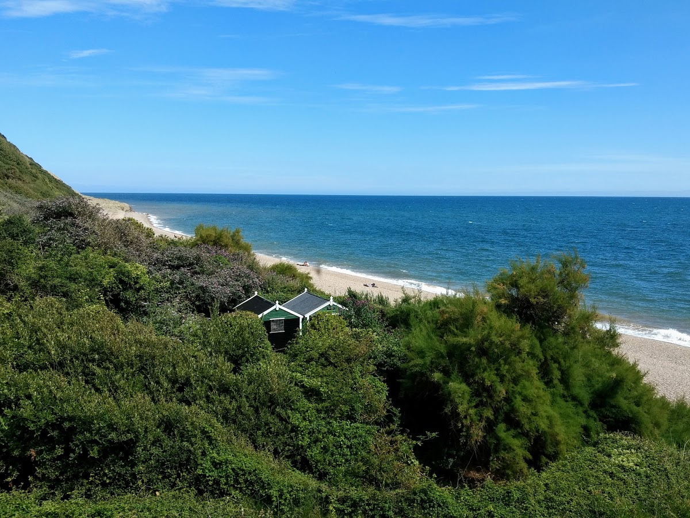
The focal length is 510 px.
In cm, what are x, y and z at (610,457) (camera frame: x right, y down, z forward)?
(484, 362, 896)

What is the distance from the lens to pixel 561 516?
24.0ft

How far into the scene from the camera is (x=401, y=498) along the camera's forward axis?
24.8 feet

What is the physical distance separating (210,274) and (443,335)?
973 cm

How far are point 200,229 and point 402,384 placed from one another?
1616 cm

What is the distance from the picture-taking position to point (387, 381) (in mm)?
11453

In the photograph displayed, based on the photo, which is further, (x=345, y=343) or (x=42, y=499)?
(x=345, y=343)

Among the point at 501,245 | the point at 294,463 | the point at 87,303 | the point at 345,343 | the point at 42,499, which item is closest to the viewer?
the point at 42,499

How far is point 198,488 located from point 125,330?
3.46m

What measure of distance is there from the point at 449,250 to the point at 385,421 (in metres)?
45.0

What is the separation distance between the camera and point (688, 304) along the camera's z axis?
97.4 ft

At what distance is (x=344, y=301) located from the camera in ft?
49.1

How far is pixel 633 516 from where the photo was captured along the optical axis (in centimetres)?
738

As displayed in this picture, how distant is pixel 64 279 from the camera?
13.9 metres

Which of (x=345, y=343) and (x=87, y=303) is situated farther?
(x=87, y=303)

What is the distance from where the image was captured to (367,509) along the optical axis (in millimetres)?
7455

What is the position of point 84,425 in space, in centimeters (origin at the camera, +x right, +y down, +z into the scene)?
(-376, 242, 763)

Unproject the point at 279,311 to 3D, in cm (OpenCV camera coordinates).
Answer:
(-162, 131, 1288)

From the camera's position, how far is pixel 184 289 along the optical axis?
16.2m

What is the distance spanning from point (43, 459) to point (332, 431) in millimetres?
4378

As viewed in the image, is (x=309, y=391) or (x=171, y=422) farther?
(x=309, y=391)

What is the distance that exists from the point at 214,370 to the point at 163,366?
0.85 meters

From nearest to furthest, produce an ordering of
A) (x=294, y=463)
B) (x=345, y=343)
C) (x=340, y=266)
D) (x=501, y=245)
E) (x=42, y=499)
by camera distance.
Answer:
(x=42, y=499) < (x=294, y=463) < (x=345, y=343) < (x=340, y=266) < (x=501, y=245)
